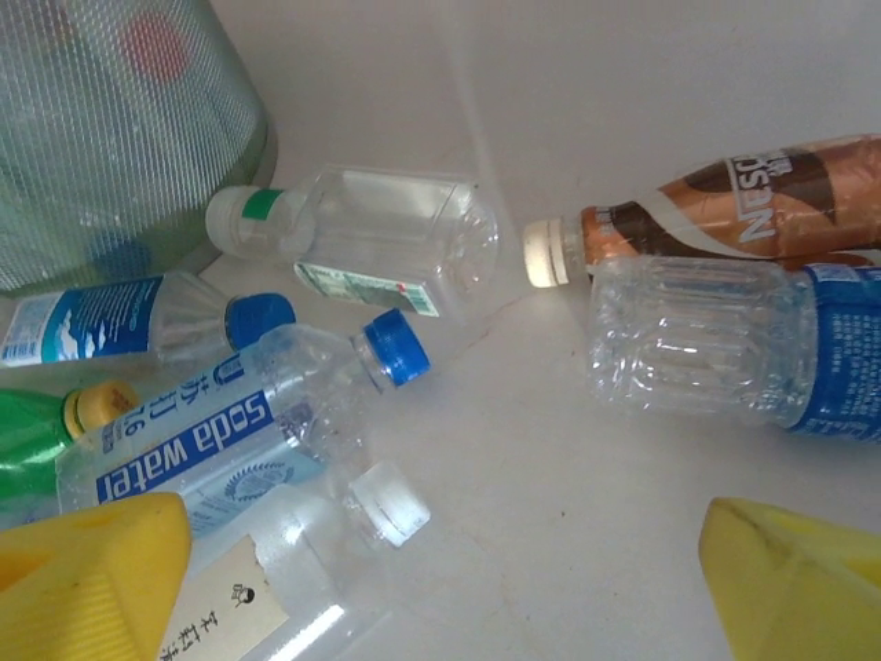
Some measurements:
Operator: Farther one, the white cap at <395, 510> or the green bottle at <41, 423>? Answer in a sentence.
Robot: Of the white cap at <395, 510> and the green bottle at <41, 423>, the one farther from the camera is the green bottle.
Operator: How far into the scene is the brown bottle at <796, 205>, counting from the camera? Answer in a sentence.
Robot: As far as I can tell, the brown bottle at <796, 205> is 0.204 m from the camera.
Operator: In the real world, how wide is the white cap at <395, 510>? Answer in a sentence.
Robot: The breadth of the white cap at <395, 510> is about 0.019 m.
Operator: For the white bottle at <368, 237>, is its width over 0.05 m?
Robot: yes
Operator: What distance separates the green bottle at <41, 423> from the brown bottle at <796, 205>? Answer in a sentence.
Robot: The distance from the green bottle at <41, 423> to the brown bottle at <796, 205> is 0.336 m.
